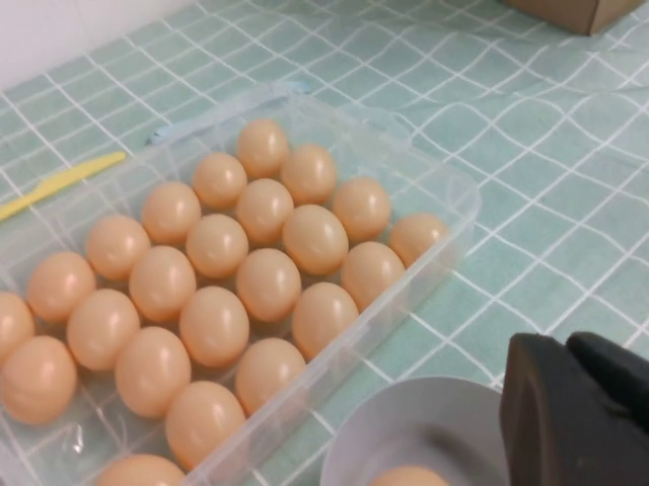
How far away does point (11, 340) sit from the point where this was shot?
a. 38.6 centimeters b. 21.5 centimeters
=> a
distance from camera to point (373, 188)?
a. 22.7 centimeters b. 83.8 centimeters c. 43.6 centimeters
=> c
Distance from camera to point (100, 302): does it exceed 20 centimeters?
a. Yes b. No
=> a
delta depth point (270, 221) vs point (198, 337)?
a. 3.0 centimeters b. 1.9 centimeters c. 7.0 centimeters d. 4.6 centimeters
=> c
